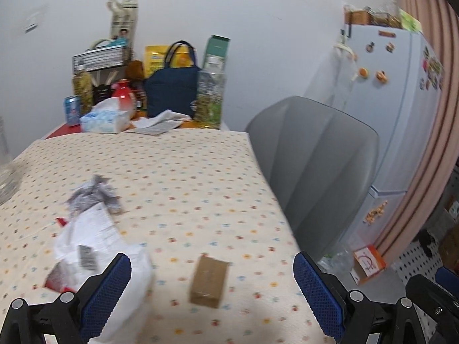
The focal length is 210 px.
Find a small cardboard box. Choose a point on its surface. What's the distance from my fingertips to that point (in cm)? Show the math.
Where the fingertips would meet: at (210, 250), depth ≈ 13.1 cm
Small cardboard box: at (206, 291), depth ≈ 17.7 cm
Ahead = object depth - fingertip depth = 17.7 - 13.1 = 4.6 cm
Right of the fingertips ≈ -0.4 cm
Down from the fingertips ≈ 5.3 cm
Total distance = sqrt(ahead^2 + right^2 + down^2) = sqrt(4.6^2 + (-0.4)^2 + 5.3^2) = 7.0 cm
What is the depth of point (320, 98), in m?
0.950
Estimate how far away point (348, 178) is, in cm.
44.9
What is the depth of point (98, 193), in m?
0.239
